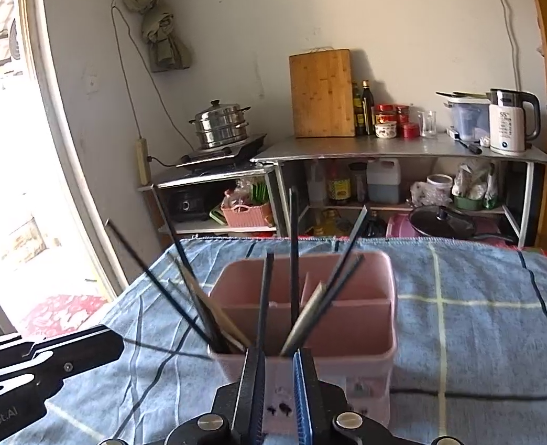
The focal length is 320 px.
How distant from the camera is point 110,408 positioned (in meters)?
0.313

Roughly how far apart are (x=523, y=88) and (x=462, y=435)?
161.7 centimetres

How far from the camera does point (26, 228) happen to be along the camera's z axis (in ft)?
10.469

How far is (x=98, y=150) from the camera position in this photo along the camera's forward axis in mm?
1334

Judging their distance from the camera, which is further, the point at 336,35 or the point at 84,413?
the point at 336,35

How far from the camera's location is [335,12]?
133.3cm

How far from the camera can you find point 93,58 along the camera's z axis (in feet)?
4.067

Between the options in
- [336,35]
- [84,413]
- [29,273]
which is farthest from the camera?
[29,273]

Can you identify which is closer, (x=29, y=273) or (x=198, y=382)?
(x=198, y=382)

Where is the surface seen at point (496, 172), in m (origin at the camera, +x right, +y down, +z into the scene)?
(1.031, -0.279, 1.240)

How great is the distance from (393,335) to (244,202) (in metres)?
1.250

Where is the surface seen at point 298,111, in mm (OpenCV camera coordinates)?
(123, -567, 1572)

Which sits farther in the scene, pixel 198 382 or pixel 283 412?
pixel 198 382

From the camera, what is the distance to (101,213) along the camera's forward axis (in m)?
1.370

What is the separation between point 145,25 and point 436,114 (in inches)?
62.64

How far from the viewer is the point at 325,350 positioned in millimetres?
255

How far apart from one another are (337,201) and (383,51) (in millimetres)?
804

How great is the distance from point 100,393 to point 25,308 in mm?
2644

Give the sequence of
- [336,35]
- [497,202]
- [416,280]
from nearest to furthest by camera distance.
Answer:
[416,280] → [497,202] → [336,35]

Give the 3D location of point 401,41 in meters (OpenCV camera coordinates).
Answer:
(0.590, -0.887, 1.278)

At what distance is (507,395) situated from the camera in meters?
0.226

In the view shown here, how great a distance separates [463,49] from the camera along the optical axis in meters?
1.167

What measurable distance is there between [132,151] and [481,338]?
1619 mm
